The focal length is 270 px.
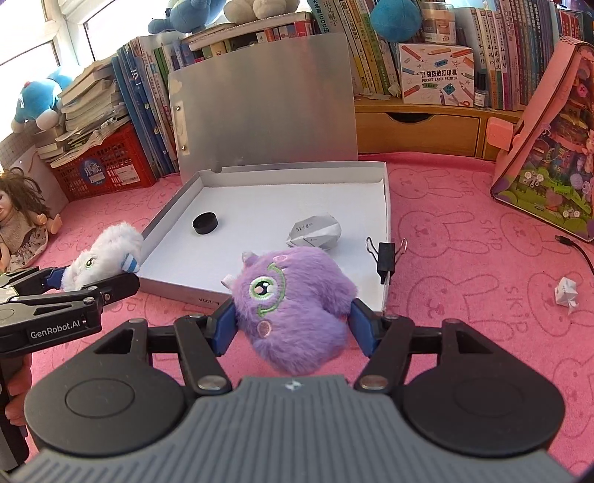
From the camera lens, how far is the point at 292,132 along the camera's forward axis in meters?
0.402

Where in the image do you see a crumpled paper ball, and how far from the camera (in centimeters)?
(315, 234), 27.2 centimeters

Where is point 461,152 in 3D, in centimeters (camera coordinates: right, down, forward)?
(27.0, -13.4, 37.4)

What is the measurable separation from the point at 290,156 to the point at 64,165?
0.617 meters

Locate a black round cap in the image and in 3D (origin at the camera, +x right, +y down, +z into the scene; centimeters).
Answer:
(205, 223), at (-11.6, -1.7, 35.0)

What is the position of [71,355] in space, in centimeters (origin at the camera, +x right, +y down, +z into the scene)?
(-27.5, 14.8, 23.4)

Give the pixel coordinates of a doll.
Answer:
(22, 223)

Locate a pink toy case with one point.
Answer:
(550, 149)

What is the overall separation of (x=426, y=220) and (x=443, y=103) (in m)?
0.200

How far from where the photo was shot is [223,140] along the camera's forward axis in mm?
434

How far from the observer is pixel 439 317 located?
0.697 ft

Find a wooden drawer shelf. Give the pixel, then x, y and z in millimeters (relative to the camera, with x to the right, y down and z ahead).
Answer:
(416,126), at (188, -168, 373)

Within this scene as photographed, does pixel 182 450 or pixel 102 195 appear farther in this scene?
pixel 102 195

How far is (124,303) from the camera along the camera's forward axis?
0.286 meters

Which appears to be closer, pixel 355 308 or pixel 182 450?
pixel 182 450

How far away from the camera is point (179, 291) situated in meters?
0.256

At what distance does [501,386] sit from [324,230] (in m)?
0.233

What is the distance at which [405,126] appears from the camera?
37.7cm

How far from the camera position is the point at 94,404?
0.040 m

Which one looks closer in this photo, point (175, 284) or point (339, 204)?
point (175, 284)

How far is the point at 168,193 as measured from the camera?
1.553 feet

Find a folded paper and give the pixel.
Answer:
(566, 292)

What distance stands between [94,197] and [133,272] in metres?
0.547
